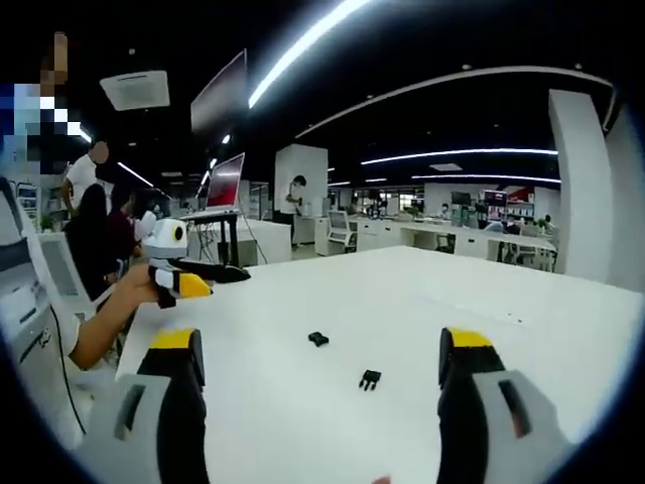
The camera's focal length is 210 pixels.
**Is point [186, 346] out past 1 inch from the camera?**
Yes.

**Is point [471, 280] out past 33 inches from the camera?**
No.

**Is point [291, 323] out past 32 inches from the camera?**
No.

**Is point [247, 339] out past 6.7 inches from the camera?**
Yes.

**Is point [393, 193] out past 400 inches from the camera?**
No.

**Is point [470, 232] out past 130 inches from the camera?**
No.

**What's the range from the camera to point [410, 187]? Use inches.**
205.8

**Measure point [247, 339] to point [393, 193], straight line. Use inches.**
227.0

